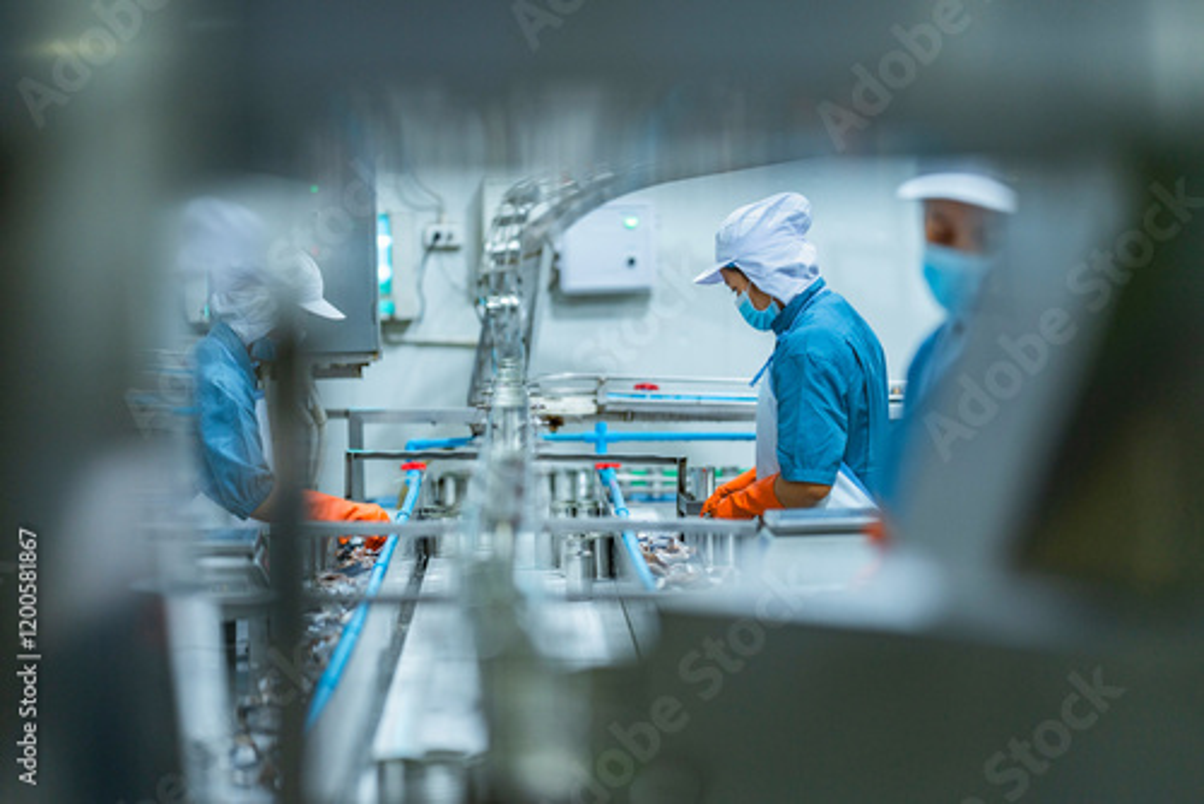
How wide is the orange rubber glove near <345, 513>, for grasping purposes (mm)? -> Best guess: 111 mm.
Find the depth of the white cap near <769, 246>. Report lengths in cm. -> It's about 304.7 cm away.
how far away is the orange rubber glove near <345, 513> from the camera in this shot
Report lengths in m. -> That's 3.031 m.
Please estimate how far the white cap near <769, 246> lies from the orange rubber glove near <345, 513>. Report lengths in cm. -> About 132.5 cm, straight-line.
